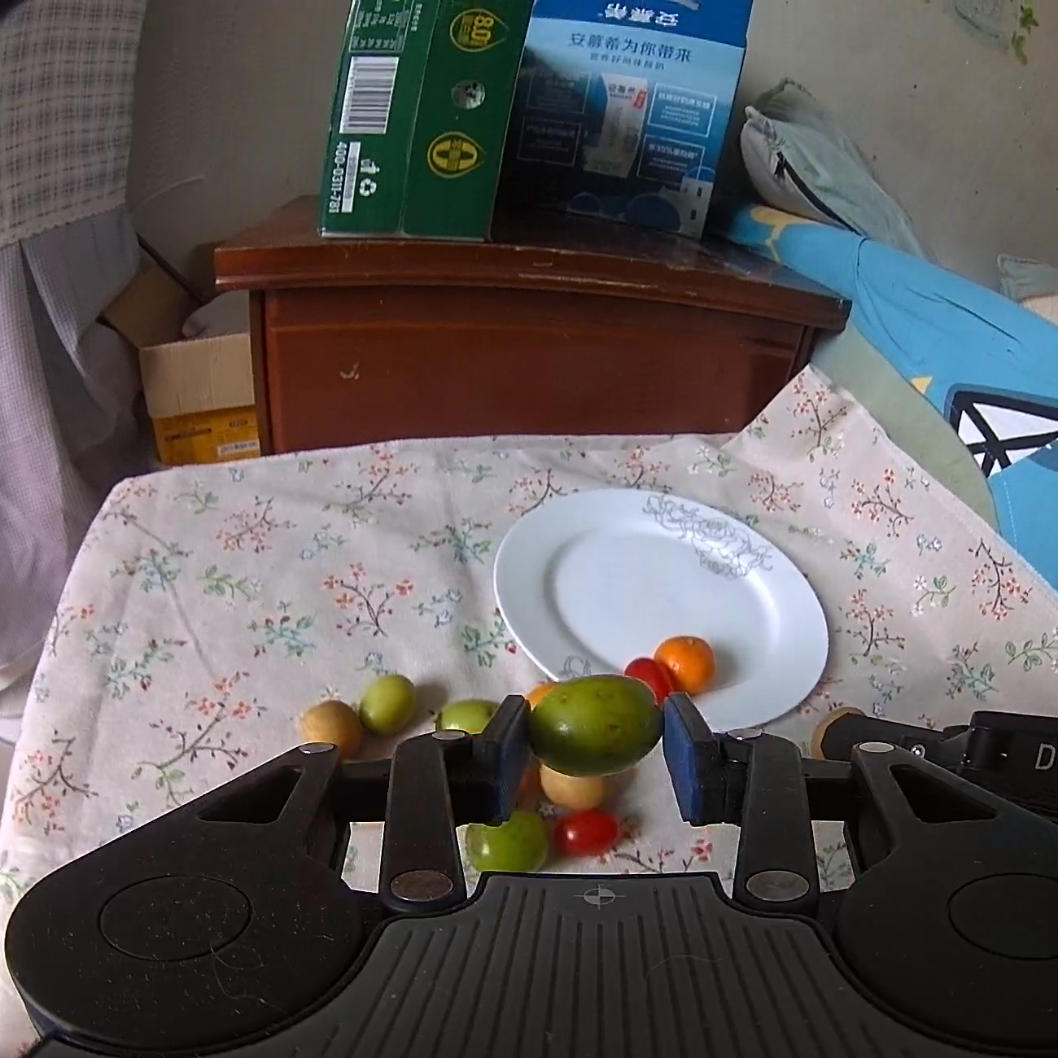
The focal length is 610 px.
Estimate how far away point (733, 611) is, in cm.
37.0
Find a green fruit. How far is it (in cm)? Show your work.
Pixel: (592, 725)
Opposite edges: (591, 676), (599, 775)
Span in the image = √((599 − 591)² + (775 − 676)²) = 99 px
Real span ≈ 2.4 cm
Distance from the camera = focal length × real span ÷ span in the image = 610 × 2.4 ÷ 99 = 14.8 cm
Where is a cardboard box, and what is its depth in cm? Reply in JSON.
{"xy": [430, 72], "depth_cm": 26.5}
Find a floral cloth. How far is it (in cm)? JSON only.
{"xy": [235, 596], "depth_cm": 30.5}
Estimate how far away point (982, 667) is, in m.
0.352
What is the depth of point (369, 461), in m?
0.417
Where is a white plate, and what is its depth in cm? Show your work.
Pixel: (601, 574)
Opposite edges: (498, 550), (827, 654)
Span in the image = √((827 − 498)² + (654 − 550)²) = 345 px
Real span ≈ 20.5 cm
Distance from the camera = focal length × real span ÷ span in the image = 610 × 20.5 ÷ 345 = 36.2 cm
